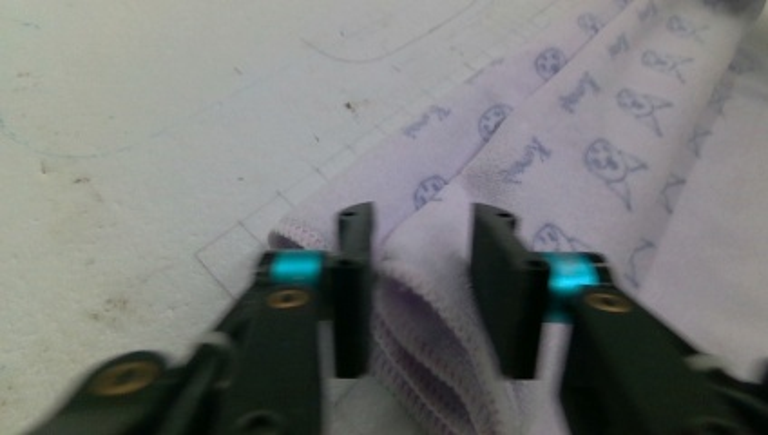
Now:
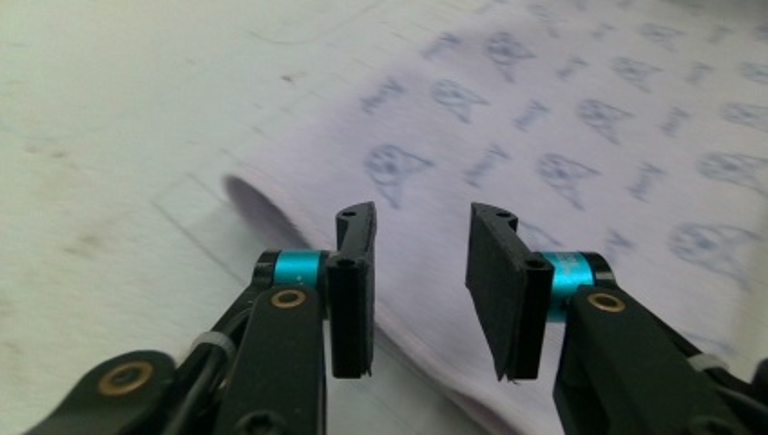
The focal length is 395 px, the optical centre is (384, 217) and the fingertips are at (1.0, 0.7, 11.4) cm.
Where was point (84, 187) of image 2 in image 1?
[111, 228]
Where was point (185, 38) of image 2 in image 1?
[231, 40]
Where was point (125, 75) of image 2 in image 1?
[161, 80]
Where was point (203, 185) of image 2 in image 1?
[255, 238]
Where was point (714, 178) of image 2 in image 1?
out of view
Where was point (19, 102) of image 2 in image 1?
[31, 103]
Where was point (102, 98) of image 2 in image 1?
[133, 108]
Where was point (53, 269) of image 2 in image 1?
[71, 341]
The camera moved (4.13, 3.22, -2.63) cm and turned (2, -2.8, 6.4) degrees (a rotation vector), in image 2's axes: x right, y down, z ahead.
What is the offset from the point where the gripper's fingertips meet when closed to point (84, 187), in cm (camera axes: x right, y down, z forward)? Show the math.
Same point in image 1: (111, 228)
Lens distortion: small
Corrected for the turn = (111, 228) rotated by (-2, 2.8, -6.4) degrees = (141, 270)
Disparity in y = 270 - 187 = 83 px
Pixels from centre = 270 - 217 = 53 px
Depth = (focal length * move down - pixels from centre * move ahead) / disparity = (395 * 3.22 - 53 * (-2.63)) / 83 = (1271.9 - (-139.39)) / 83 = 1411.29 / 83 = 17.0 cm
Right of the camera ≈ -13.1 cm
Down from the camera ≈ -1.3 cm
Offset = (right, down, depth) - fingertips = (-13.1, -1.3, 17.0) - (1.0, 0.7, 11.4) = (-14.1, -2.0, 5.6) cm
Between the fingers? no
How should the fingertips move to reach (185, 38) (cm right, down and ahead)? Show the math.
Same point in image 1: (231, 40)
Lens distortion: small
Corrected for the turn = (231, 40) rotated by (-2, 2.8, -6.4) degrees = (237, 76)
Disparity in x = 237 - 185 = 52 px
Pixels from centre = 237 - 384 = -147 px
Depth = (focal length * move right - pixels from centre * move ahead) / disparity = (395 * 4.13 - (-147) * (-2.63)) / 52 = (1631.35 - 386.61) / 52 = 1244.74 / 52 = 23.9 cm
Right of the camera ≈ -12.2 cm
Down from the camera ≈ -10.9 cm
Offset = (right, down, depth) - fingertips = (-12.2, -10.9, 23.9) - (1.0, 0.7, 11.4) = (-13.2, -11.6, 12.5) cm
Between the fingers? no
